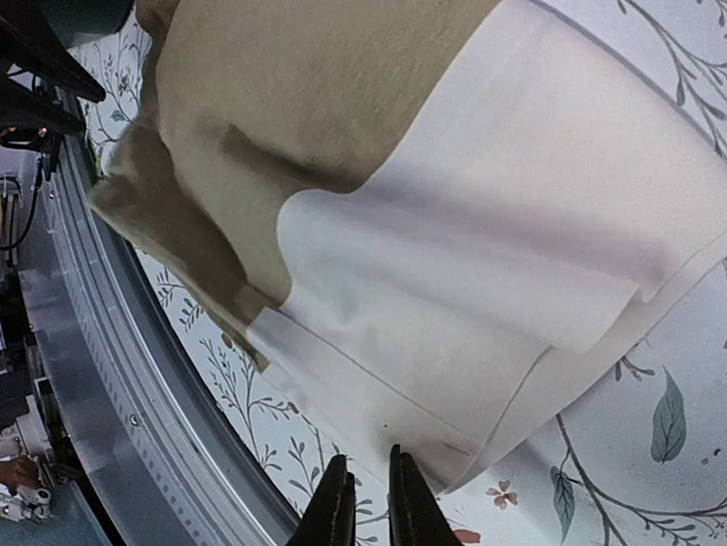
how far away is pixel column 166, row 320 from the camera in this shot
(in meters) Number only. 0.233
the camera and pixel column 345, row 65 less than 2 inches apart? no
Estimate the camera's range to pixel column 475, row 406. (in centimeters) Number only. 9.7
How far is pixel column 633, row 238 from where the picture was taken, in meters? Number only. 0.075
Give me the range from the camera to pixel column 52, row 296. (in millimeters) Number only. 386
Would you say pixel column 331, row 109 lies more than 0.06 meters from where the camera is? yes
